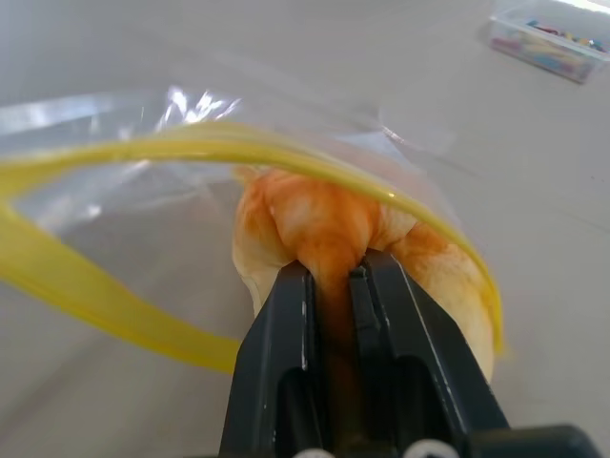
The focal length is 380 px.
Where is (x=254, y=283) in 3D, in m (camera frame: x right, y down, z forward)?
(-0.013, 0.014, 0.098)

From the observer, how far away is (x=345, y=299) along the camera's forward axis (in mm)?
75

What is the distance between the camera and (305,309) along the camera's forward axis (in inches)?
2.65

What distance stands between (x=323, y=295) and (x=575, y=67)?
0.327 meters

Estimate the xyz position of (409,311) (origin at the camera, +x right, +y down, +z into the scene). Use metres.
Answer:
(0.019, 0.014, 0.065)

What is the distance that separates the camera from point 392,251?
0.098 m

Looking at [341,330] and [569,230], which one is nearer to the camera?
[341,330]

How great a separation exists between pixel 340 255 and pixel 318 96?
0.173m

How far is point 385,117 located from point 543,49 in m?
0.176

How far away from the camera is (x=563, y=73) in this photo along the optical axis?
0.294 m

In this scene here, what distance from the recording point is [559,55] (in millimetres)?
291

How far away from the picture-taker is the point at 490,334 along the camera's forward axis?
0.332 ft

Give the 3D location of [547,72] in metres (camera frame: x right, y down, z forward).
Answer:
(0.197, -0.126, 0.300)

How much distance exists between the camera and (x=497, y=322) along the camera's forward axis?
121 mm

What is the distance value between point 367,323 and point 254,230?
43mm

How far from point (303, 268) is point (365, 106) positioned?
175 mm

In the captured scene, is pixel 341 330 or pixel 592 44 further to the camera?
pixel 592 44

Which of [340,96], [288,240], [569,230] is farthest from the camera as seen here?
[340,96]

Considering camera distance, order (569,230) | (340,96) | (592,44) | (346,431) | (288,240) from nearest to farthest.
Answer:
(346,431), (288,240), (569,230), (340,96), (592,44)

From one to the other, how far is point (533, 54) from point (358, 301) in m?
0.331

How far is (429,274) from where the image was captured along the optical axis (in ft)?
0.309

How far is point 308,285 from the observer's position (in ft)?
0.245
